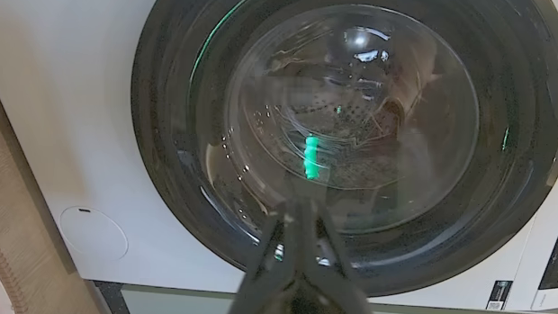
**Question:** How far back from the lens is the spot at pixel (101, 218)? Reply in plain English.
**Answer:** The z-distance from the camera to the spot at pixel (101, 218) is 673 millimeters.

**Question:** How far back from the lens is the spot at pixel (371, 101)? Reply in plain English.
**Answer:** The z-distance from the camera to the spot at pixel (371, 101) is 508 millimeters.

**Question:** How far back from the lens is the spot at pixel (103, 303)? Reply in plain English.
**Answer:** The z-distance from the camera to the spot at pixel (103, 303) is 895 millimeters.

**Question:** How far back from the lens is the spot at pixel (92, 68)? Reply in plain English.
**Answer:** The z-distance from the camera to the spot at pixel (92, 68) is 533 millimeters.

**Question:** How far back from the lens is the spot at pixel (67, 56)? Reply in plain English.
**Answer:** The z-distance from the camera to the spot at pixel (67, 56) is 531 millimeters.

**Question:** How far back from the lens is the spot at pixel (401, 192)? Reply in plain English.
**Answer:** The z-distance from the camera to the spot at pixel (401, 192) is 558 millimeters.

